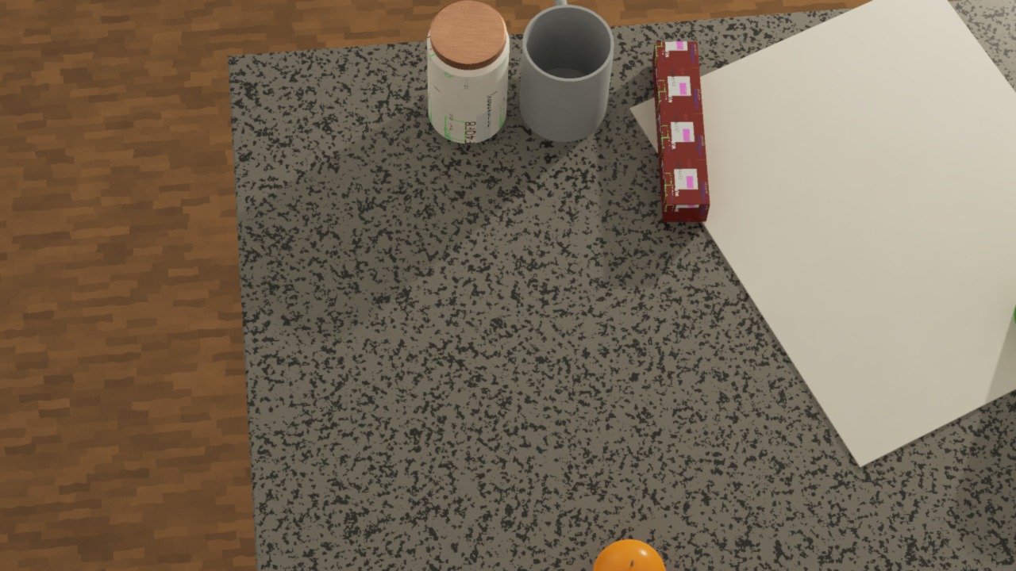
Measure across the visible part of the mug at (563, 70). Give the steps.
Real size ~ 8.4 cm
Endpoints: (522, 66), (609, 76)
Size in the image = sqrt((609 - 522)**2 + (76 - 66)**2) = 88 px
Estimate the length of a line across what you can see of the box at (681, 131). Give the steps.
Real size ~ 4.6 cm
Endpoints: (656, 133), (703, 130)
Size in the image = sqrt((703 - 656)**2 + (133 - 130)**2) = 47 px
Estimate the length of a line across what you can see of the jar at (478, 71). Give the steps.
Real size ~ 7.5 cm
Endpoints: (428, 71), (507, 71)
Size in the image = 507 - 428 = 79 px
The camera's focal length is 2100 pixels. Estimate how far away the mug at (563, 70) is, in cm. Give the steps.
Depth = focal length * real size / size in the image = 2100 * 8.4 / 88 = 200.5 cm
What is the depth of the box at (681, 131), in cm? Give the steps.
Depth = focal length * real size / size in the image = 2100 * 4.6 / 47 = 205.5 cm
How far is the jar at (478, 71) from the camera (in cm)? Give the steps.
Depth = focal length * real size / size in the image = 2100 * 7.5 / 79 = 199.4 cm
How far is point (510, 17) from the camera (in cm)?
312.6
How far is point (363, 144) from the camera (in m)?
2.064
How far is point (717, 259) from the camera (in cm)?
201.5
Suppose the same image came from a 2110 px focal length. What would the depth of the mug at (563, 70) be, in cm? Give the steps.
Depth = focal length * real size / size in the image = 2110 * 8.4 / 88 = 201.4 cm
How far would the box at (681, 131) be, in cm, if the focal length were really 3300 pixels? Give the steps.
Depth = focal length * real size / size in the image = 3300 * 4.6 / 47 = 323.0 cm
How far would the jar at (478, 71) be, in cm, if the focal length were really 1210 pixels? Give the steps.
Depth = focal length * real size / size in the image = 1210 * 7.5 / 79 = 114.9 cm
